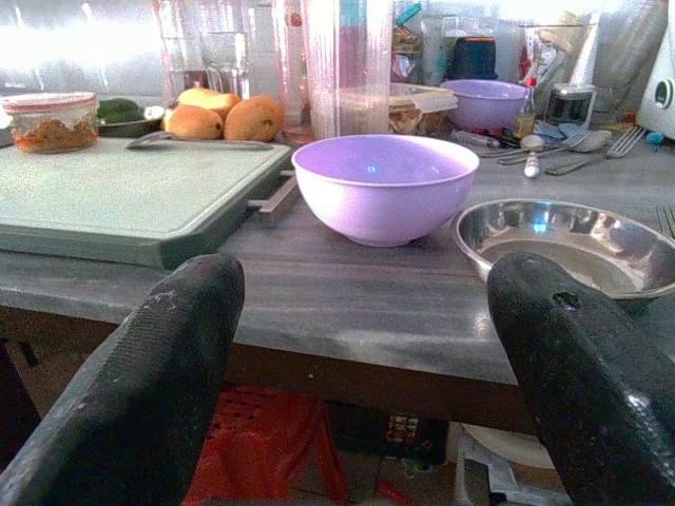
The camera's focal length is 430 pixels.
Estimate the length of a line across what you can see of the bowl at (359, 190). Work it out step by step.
Actual size: about 11.7 cm
Endpoints: (300, 190), (469, 190)
Apparent size = 469 - 300 = 169 px
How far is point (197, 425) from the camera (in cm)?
7.3
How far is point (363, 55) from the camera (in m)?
0.45
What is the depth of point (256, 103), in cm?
59.9
